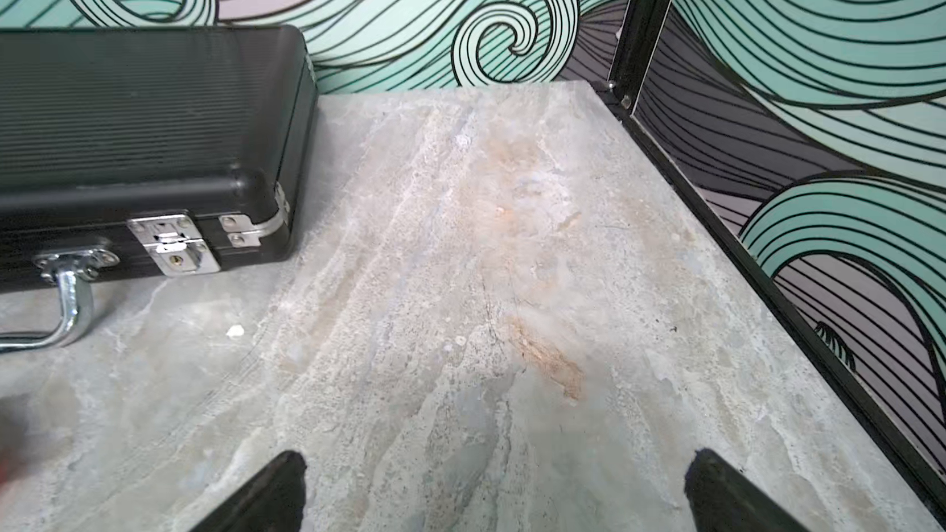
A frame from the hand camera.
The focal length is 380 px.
> Right or left: which way to slide the gripper toward the black case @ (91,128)?
A: right
B: left
B
> Measured only along the gripper's pointing direction, how far away from the fingertips is the black case?
A: 0.25 meters
B: 0.15 meters
B
> Using the camera on my hand, how far up or down is the black case from where I point?
A: up 0.05 meters
B: down 0.05 meters
A
